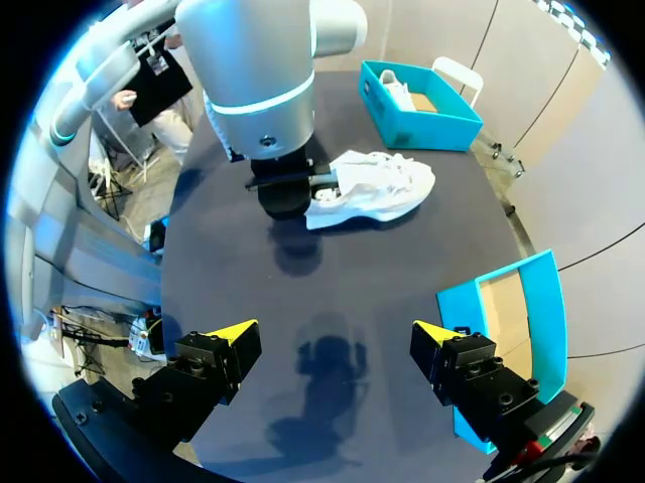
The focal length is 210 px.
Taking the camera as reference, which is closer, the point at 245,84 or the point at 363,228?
the point at 245,84

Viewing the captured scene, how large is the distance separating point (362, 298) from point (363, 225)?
15.7 cm

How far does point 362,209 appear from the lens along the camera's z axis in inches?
15.40

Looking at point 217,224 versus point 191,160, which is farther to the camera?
point 191,160

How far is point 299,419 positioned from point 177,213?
1.922ft

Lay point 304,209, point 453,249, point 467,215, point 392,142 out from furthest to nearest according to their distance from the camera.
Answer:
point 392,142 > point 467,215 > point 453,249 > point 304,209

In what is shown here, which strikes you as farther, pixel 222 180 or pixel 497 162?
pixel 497 162

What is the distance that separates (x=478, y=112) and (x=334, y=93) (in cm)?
192.5

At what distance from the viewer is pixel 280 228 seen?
0.45 meters

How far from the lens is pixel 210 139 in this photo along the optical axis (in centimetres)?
55.9

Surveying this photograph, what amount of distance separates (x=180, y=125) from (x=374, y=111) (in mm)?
945

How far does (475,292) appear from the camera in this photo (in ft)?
0.93

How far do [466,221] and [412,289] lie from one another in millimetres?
244

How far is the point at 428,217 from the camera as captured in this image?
47.6cm

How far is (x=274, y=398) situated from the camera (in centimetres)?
33.0

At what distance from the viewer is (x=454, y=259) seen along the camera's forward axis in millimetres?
442

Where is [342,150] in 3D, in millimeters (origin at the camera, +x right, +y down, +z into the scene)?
(15, -265, 538)

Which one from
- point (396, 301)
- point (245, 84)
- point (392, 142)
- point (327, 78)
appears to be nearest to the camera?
point (245, 84)

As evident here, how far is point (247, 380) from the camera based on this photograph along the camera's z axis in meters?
0.34

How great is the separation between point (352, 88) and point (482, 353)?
91.4 cm

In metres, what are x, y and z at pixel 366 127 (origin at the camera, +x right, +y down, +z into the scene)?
(0.092, -0.373, 0.579)

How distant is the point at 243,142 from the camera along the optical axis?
16.7 centimetres

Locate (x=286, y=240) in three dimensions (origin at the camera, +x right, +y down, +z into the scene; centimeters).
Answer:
(-10.6, -1.4, 44.4)
